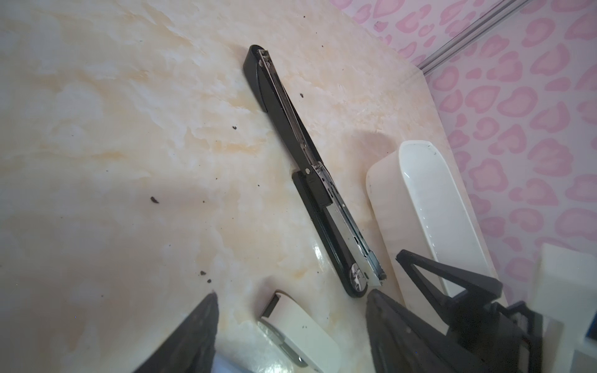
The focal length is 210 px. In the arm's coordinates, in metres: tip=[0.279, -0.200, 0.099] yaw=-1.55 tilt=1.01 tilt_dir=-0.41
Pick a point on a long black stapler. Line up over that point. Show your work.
Long black stapler: at (355, 262)
Where the gripper would land: (222, 297)
Gap right in the image ≈ 0.142 m
Gap up in the image ≈ 0.029 m
Image right, in the arm's axes = (cos(yaw), sin(yaw)) = (cos(-1.55), sin(-1.55)) = (0.021, -1.000)
Image up, in the arm's axes = (-sin(yaw), cos(yaw)) = (1.000, 0.021)
Move = gap right * image right + gap up * image up = 0.142 * (0.021, -1.000) + 0.029 * (1.000, 0.021) = (0.032, -0.141) m
New position = tip + move = (0.279, -0.200) + (0.032, -0.141) = (0.311, -0.341) m
Distance to move = sqrt(0.032^2 + (-0.141)^2) = 0.145 m
Lined up to begin with (within 0.02 m)? 0.145 >= 0.02, so no
